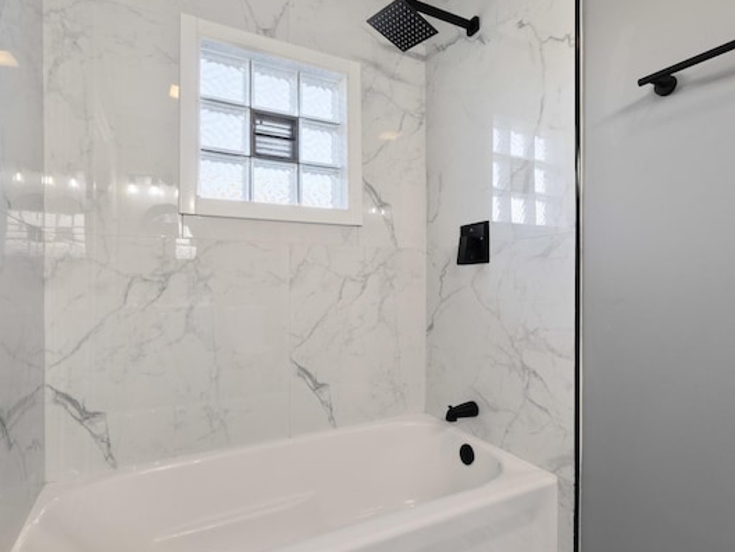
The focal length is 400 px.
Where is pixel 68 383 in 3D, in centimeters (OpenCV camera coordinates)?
(-101, 36, 136)

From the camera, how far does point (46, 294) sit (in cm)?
134

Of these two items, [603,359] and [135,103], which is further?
[135,103]

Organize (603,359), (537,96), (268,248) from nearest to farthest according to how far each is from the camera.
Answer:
(603,359), (537,96), (268,248)

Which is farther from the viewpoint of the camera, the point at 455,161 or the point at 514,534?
the point at 455,161

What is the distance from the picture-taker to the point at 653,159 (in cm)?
106

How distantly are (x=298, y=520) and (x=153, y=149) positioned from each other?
5.04ft

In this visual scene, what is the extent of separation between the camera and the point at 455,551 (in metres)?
1.11

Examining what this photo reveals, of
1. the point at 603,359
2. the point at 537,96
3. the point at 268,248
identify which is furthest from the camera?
the point at 268,248

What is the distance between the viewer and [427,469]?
1793mm

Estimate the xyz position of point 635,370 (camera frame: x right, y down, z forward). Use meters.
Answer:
(0.75, 0.26, 1.11)

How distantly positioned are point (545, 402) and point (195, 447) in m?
1.30

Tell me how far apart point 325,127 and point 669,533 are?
1.88m

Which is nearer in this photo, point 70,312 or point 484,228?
point 70,312

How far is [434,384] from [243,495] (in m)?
0.95

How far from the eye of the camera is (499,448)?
5.09 feet

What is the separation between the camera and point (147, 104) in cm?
147

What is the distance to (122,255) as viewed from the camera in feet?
4.70

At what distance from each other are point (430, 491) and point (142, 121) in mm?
1890

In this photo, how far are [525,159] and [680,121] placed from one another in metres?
0.50

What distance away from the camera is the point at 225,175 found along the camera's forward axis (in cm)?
166

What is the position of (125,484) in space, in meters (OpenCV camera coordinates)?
(-0.83, 0.72, 1.39)

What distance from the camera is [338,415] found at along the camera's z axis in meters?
1.81
